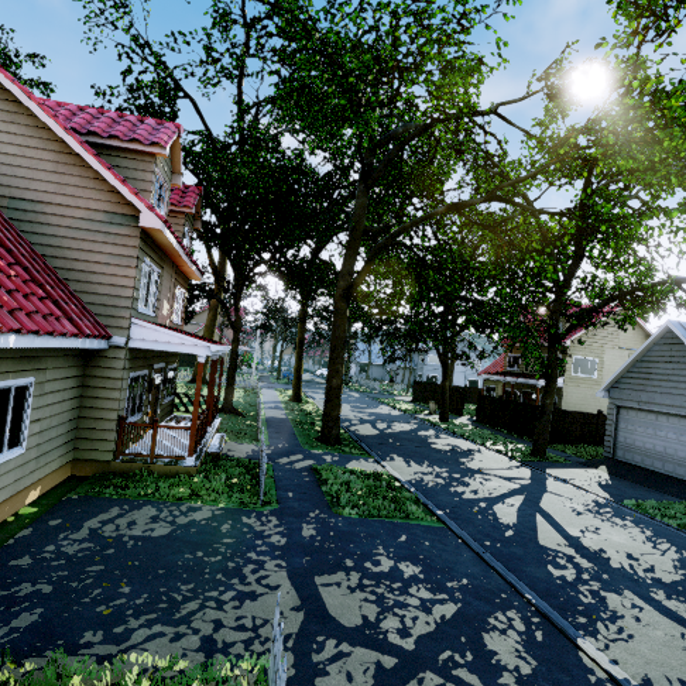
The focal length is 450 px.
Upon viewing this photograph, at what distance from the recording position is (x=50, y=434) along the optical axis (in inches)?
362

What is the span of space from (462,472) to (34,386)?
13858mm

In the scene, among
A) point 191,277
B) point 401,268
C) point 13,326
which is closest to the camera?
point 13,326

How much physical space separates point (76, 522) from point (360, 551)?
5153mm

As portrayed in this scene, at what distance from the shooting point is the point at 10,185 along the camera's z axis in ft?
34.2

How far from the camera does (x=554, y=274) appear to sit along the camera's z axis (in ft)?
51.9

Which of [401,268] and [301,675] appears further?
[401,268]

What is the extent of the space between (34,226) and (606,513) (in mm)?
17299

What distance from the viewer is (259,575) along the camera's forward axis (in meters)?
7.07

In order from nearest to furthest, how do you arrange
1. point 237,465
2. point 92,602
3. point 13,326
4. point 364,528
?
point 92,602 → point 13,326 → point 364,528 → point 237,465

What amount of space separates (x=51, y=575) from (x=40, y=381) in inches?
152

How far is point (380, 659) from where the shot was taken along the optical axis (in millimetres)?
5450

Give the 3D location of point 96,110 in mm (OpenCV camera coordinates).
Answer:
(-6658, -6258, 12021)

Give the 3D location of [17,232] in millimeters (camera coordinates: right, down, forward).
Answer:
(-7477, -2537, 10162)

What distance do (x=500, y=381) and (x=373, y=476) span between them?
30.8 meters

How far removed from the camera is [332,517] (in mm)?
10115

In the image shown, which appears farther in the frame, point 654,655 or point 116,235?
point 116,235

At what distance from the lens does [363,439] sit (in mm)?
21410

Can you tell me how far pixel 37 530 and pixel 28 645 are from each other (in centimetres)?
319

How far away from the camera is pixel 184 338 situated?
11.2 m

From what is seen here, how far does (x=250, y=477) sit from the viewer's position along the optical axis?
1230cm

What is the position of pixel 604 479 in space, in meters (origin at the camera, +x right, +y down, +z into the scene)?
(10.32, 5.39, 18.13)

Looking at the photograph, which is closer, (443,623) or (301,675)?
(301,675)
